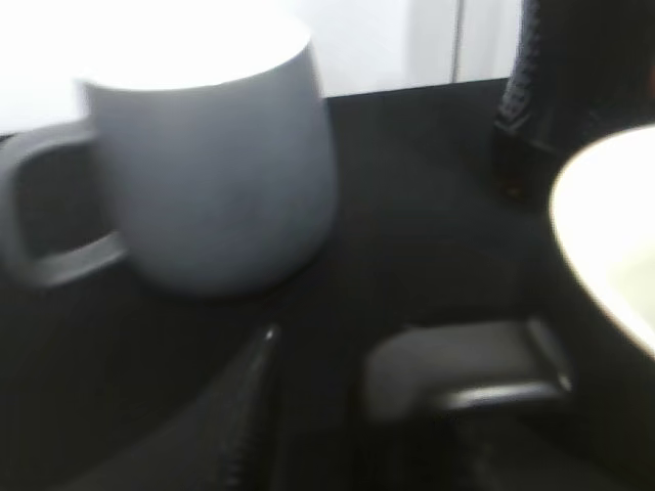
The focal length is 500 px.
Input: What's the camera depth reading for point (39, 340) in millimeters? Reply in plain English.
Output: Approximately 163 millimetres.
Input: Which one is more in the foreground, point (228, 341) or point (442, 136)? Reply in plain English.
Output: Point (228, 341) is closest.
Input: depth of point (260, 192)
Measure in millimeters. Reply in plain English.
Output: I'd estimate 154 millimetres.
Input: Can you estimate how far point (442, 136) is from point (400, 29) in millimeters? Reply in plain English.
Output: approx 81 millimetres
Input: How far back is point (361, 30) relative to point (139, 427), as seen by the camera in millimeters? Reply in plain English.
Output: Something like 159 millimetres.
